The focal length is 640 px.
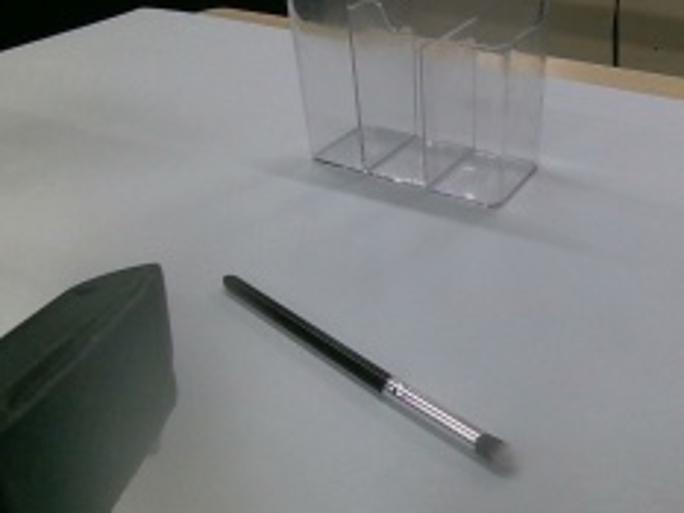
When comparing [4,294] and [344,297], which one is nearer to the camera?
[344,297]

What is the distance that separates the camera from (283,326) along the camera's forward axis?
26.9cm

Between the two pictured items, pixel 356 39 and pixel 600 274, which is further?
pixel 356 39

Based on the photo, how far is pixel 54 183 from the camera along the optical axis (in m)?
0.40

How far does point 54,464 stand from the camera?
0.07 m

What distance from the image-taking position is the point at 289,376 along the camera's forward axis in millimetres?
246

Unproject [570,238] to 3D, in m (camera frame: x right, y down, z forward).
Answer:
(0.110, -0.008, 0.296)

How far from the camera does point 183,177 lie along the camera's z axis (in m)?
0.39

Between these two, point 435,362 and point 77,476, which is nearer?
point 77,476

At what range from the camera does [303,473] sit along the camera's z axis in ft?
0.69

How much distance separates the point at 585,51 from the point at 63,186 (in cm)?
138.0

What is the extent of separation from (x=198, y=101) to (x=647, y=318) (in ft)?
1.19

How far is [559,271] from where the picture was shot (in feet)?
0.91

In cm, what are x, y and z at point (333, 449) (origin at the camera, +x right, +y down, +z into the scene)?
(-0.2, 6.4, 21.5)

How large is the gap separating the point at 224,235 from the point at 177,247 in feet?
0.08

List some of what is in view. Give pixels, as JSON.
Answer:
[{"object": "clear holder", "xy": [427, 83]}]

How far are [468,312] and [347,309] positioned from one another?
0.167 feet

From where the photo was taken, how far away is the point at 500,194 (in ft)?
1.05
